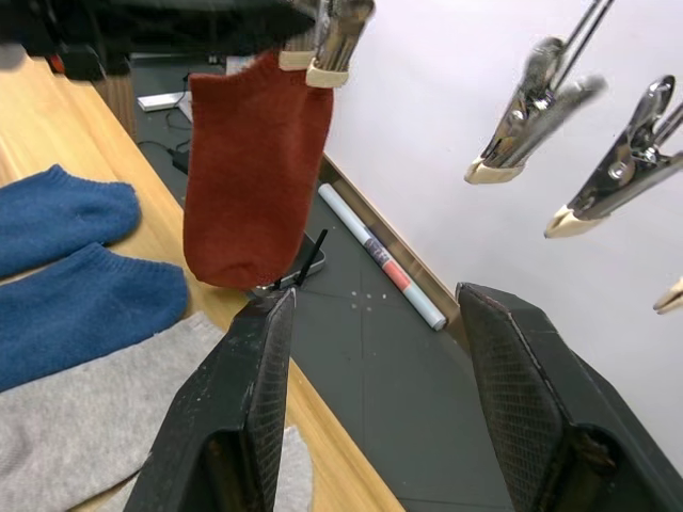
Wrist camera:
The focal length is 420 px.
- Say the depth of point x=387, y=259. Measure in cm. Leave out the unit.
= 123.4
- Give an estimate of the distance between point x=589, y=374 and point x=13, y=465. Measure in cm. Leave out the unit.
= 28.1
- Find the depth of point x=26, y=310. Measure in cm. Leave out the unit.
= 27.3
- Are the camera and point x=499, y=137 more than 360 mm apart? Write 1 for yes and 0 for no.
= 0
